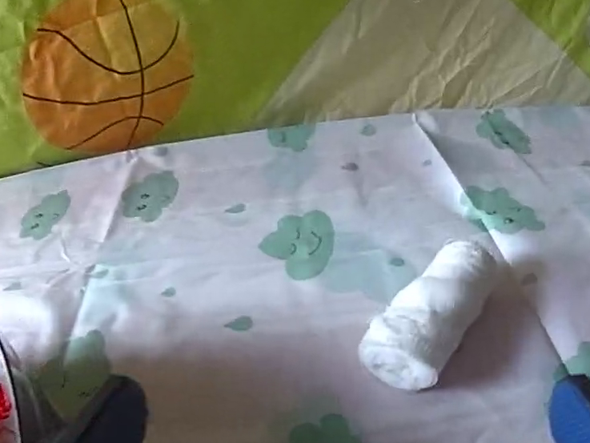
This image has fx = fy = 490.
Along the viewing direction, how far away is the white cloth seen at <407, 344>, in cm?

18.4

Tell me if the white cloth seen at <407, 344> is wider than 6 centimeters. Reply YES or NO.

NO

